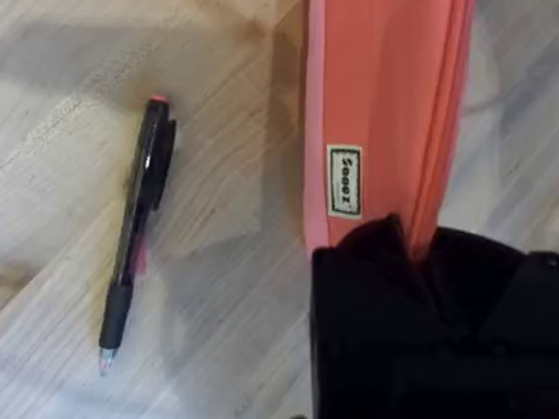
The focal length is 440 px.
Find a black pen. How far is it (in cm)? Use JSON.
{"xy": [139, 230], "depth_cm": 22.4}
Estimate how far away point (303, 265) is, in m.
0.267
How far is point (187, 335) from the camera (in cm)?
24.8
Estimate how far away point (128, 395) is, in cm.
24.1
